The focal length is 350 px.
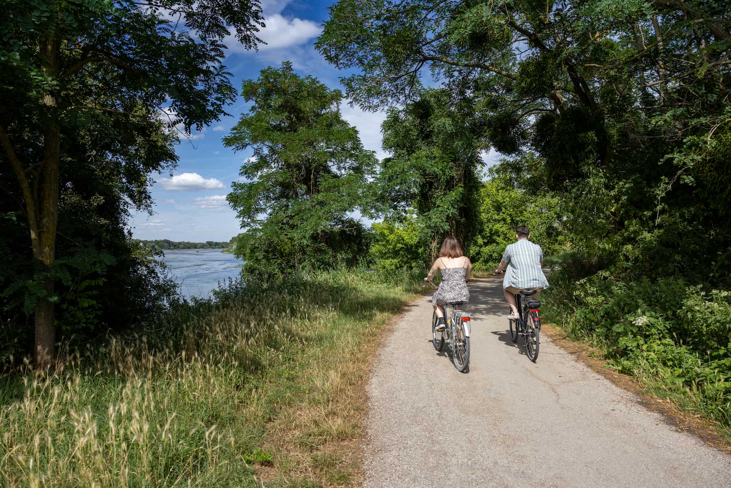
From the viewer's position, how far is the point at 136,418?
8.64 ft

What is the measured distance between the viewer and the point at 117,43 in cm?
484

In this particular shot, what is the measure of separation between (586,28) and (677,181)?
3.17m

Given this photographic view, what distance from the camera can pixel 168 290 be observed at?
1016 centimetres

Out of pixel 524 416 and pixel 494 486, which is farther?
pixel 524 416

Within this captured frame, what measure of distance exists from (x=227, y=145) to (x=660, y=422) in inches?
663

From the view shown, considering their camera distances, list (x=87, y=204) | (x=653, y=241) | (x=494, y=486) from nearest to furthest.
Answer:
(x=494, y=486), (x=653, y=241), (x=87, y=204)

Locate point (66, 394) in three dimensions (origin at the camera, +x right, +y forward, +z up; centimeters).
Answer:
(-296, 346, -149)

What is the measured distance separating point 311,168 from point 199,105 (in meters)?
12.4

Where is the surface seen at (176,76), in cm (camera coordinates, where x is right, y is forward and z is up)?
(-280, 517, 248)

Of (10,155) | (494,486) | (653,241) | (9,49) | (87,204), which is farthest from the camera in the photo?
(87,204)

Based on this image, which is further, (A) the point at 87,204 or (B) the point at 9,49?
(A) the point at 87,204

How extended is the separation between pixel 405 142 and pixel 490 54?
355 inches

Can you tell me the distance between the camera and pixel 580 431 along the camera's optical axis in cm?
343

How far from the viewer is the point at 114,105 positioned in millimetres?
6484

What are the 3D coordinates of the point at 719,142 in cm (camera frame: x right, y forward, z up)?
(497, 490, 143)

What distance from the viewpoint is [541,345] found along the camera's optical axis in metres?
6.30

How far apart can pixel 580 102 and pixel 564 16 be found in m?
3.41

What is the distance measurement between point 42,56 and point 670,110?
9224 mm

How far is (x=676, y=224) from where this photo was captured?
601cm

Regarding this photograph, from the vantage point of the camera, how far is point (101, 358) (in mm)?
4938

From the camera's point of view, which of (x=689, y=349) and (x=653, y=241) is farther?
(x=653, y=241)

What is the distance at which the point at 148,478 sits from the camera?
2.40 m
